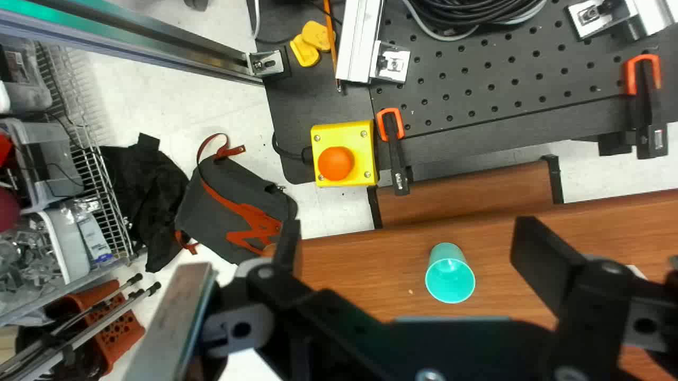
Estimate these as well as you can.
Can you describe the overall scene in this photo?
A robot gripper hangs over a brown wood-look surface with a small cup on it, next to a black perforated table with clamps and coiled cables. A yellow box with a round orange-red button sits at the table's edge. To the left, bags lie on a pale floor beside a wire rack filled with assorted items.
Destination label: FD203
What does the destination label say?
The destination label says FD203.
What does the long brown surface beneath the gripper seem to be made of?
It seems to be made of wood, or a wood-look laminate.
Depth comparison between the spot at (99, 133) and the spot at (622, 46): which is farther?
The spot at (99, 133).
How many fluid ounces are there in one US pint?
There are 16 US fluid ounces in one US pint.
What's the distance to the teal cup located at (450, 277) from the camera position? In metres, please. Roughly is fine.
~0.4 metres.
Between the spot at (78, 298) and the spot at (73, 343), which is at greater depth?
The spot at (78, 298).
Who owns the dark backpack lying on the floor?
Can't tell from the photo.
